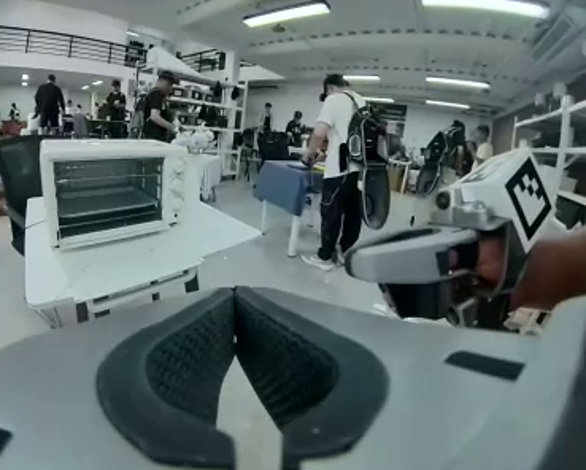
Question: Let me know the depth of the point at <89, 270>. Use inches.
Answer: 17.3 inches

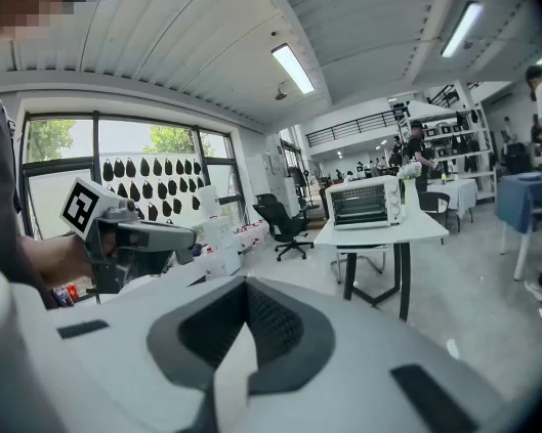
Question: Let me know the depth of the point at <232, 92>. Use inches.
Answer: 83.8 inches

